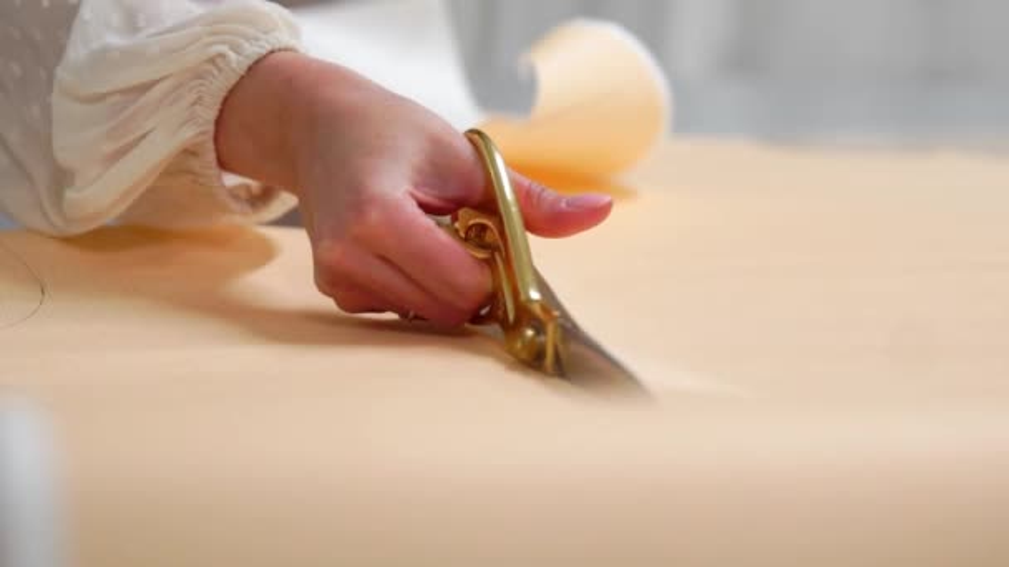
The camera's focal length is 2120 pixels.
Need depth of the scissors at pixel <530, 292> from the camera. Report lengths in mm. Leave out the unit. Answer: 928
